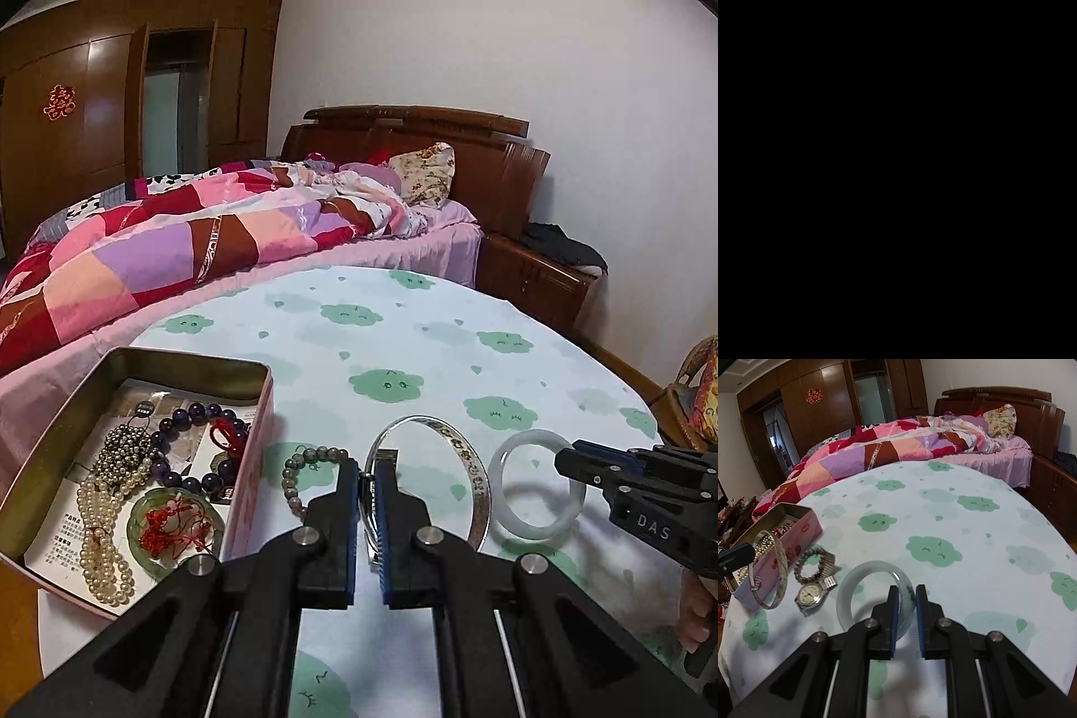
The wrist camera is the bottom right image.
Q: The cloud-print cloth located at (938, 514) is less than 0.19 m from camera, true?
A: No
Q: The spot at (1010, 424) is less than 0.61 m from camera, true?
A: No
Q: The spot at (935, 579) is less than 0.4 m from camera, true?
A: Yes
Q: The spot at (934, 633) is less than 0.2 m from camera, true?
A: Yes
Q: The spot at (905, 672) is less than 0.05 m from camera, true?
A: No
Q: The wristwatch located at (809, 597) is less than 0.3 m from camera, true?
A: Yes
